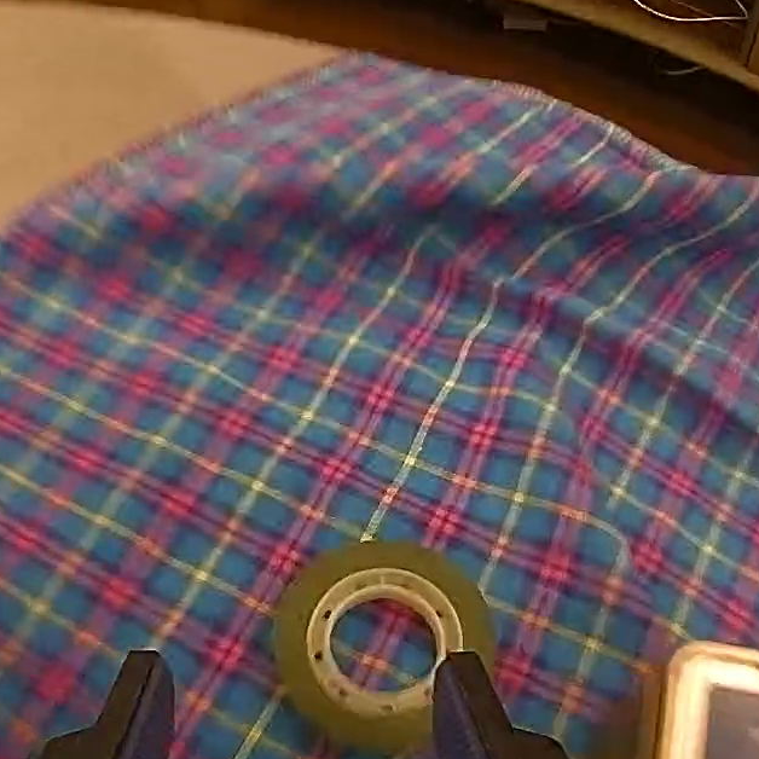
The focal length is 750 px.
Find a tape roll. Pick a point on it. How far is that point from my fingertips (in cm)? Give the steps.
Where the fingertips would meet: pixel (307, 684), depth ≈ 12.9 cm
Tape roll: pixel (364, 573), depth ≈ 16.6 cm
Ahead = object depth - fingertip depth = 16.6 - 12.9 = 3.7 cm
Right of the fingertips ≈ 1.3 cm
Down from the fingertips ≈ -1.5 cm
Total distance = sqrt(ahead^2 + right^2 + down^2) = sqrt(3.7^2 + 1.3^2 + (-1.5)^2) = 4.2 cm
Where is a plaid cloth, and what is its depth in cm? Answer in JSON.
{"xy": [673, 404], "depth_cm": 19.3}
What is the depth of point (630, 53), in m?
1.18
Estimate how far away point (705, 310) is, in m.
0.21
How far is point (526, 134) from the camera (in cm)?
26.3
